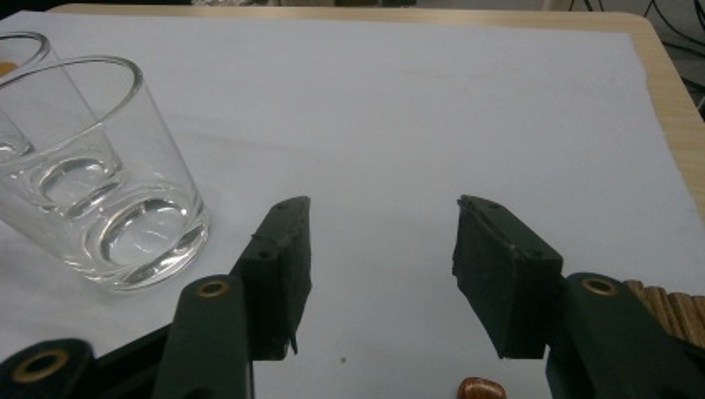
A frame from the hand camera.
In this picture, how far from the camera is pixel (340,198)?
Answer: about 20.1 cm
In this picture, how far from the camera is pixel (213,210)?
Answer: about 20.5 cm
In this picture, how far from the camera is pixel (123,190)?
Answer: about 13.5 cm
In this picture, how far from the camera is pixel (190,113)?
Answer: about 27.4 cm
